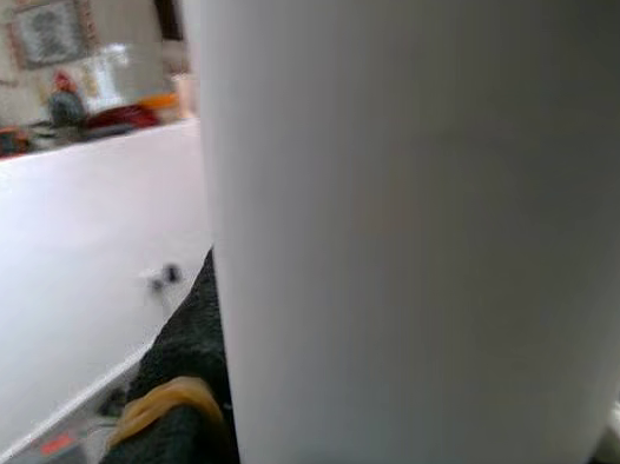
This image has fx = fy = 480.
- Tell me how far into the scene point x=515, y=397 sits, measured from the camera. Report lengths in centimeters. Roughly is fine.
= 6
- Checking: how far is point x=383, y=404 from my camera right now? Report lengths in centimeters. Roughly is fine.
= 6
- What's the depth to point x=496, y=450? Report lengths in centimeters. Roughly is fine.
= 7
